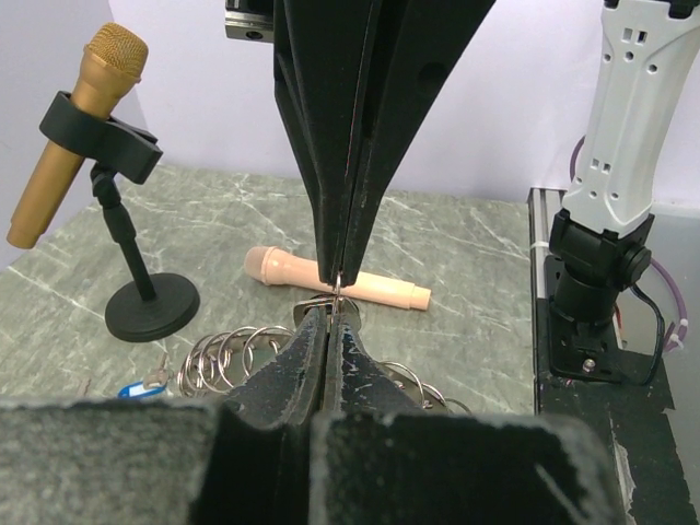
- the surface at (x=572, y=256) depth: 47.0 cm
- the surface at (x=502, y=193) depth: 79.7 cm
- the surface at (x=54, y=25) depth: 68.0 cm
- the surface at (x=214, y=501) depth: 3.6 cm
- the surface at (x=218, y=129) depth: 86.5 cm
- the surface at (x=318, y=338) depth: 11.6 cm
